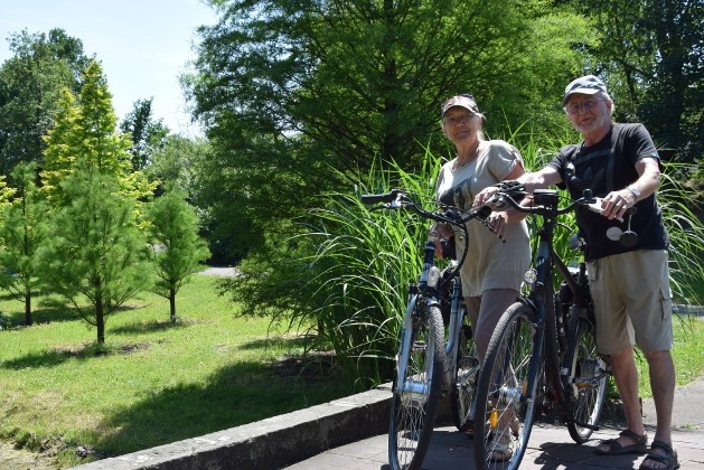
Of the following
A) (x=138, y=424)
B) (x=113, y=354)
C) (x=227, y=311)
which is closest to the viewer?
(x=138, y=424)

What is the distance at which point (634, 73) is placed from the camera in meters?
28.6

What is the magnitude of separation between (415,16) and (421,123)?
4.68 ft

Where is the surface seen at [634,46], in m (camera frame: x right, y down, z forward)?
(8.82, -5.89, 27.39)

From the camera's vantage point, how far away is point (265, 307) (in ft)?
35.9

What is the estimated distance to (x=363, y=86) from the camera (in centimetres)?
1084

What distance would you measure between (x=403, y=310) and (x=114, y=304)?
10.4m

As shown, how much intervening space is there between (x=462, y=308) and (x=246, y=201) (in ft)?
24.5

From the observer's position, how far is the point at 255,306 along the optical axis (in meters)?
11.0

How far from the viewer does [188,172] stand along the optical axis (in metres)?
42.4

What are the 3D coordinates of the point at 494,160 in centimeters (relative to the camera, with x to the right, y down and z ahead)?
(70, -37, 431)

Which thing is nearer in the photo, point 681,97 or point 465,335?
point 465,335

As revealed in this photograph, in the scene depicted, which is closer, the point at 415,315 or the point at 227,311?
the point at 415,315

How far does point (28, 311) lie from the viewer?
776 inches

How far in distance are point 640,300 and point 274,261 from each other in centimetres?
688

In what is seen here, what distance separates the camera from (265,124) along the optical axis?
11.6 meters

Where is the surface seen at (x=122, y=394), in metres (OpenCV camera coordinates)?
(-2.85, 1.98, 10.63)

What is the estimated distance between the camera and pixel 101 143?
30766 millimetres

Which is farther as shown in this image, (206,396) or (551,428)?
(206,396)

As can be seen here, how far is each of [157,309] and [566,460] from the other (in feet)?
59.2

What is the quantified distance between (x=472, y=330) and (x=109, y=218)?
11383 mm

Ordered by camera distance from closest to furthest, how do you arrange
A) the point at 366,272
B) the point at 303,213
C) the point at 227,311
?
the point at 366,272, the point at 303,213, the point at 227,311

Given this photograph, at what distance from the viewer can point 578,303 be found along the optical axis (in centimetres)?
443
